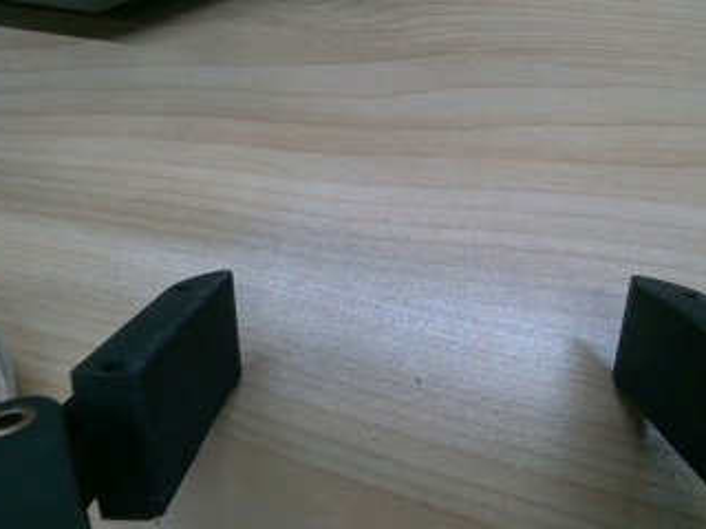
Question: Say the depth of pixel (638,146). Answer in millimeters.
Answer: 146 mm

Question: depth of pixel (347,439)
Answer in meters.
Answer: 0.117 m

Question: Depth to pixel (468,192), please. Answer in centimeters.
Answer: 14.5 cm

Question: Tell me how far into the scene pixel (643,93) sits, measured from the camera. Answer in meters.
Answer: 0.156 m

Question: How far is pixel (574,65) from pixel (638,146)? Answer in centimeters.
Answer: 4.1 cm

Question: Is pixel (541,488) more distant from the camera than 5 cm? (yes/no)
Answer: yes

